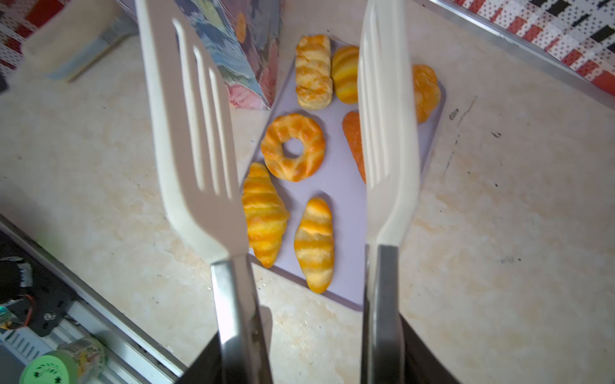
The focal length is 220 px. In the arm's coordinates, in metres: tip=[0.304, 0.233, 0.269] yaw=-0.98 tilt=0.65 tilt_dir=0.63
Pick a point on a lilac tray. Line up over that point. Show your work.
Lilac tray: at (336, 183)
Spot straight below the gripper: (313, 254)
Gap right in the image ≈ 0.038 m
Gap up in the image ≈ 0.105 m
Image right, in the arm's axes = (cos(yaw), sin(yaw)) = (cos(-0.98), sin(-0.98)) = (0.557, -0.830)
Image up, in the arm's axes = (-sin(yaw), cos(yaw)) = (0.830, 0.557)
Move = gap right × image right + gap up × image up = 0.038 × (0.557, -0.830) + 0.105 × (0.830, 0.557) = (0.108, 0.027) m
Goal = tip + move = (0.304, 0.233) + (0.108, 0.027) = (0.412, 0.260) m
Distance to move = √(0.108² + 0.027²) = 0.111 m
Already lined up (within 0.02 m)? 0.111 ≥ 0.02, so no
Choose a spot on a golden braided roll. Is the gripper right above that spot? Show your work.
Golden braided roll: at (266, 211)
Spot straight below the gripper: (313, 254)
Gap right in the image ≈ -0.068 m
Gap up in the image ≈ 0.058 m
Image right, in the arm's axes = (cos(yaw), sin(yaw)) = (cos(-0.98), sin(-0.98)) = (0.557, -0.830)
Image up, in the arm's axes = (-sin(yaw), cos(yaw)) = (0.830, 0.557)
Move = gap right × image right + gap up × image up = -0.068 × (0.557, -0.830) + 0.058 × (0.830, 0.557) = (0.010, 0.089) m
Goal = tip + move = (0.304, 0.233) + (0.010, 0.089) = (0.314, 0.322) m
Distance to move = √(0.010² + 0.089²) = 0.090 m
Lined up (within 0.02 m)? 0.090 ≥ 0.02, so no
